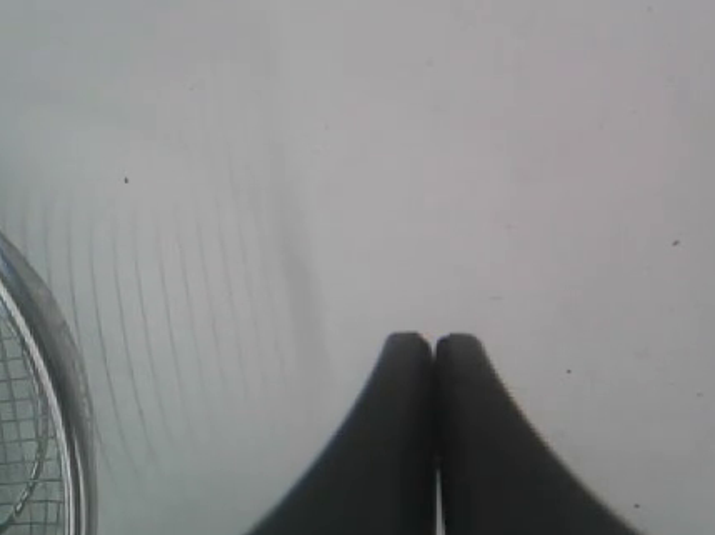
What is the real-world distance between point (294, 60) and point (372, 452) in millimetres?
167

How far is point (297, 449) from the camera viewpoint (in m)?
0.251

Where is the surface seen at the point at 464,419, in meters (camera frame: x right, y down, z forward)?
(0.012, 0.017, 0.092)

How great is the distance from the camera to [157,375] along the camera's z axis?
10.09 inches

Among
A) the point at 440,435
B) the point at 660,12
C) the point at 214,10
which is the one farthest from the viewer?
the point at 214,10

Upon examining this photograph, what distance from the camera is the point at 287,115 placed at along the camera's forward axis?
0.776ft

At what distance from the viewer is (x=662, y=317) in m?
0.223

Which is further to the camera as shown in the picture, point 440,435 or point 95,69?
point 95,69

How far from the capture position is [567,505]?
2.97 inches

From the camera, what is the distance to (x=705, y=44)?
210mm

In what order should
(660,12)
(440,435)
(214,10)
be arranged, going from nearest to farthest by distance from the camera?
(440,435)
(660,12)
(214,10)

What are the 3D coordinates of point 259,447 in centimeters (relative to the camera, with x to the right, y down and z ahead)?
(-2.9, 5.3, 25.3)

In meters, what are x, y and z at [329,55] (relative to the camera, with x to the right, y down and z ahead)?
(-0.008, -0.060, 0.232)

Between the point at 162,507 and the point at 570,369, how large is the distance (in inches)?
5.11

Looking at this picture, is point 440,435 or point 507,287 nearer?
point 440,435

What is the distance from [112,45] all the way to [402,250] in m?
0.104

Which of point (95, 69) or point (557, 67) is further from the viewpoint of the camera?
point (95, 69)

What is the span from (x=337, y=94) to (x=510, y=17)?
0.053 m

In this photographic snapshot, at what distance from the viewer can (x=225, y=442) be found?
255 mm

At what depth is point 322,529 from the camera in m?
0.075

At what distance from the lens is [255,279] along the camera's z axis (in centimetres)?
24.6

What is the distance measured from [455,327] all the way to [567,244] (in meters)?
0.040

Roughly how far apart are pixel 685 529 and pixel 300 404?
0.374 ft
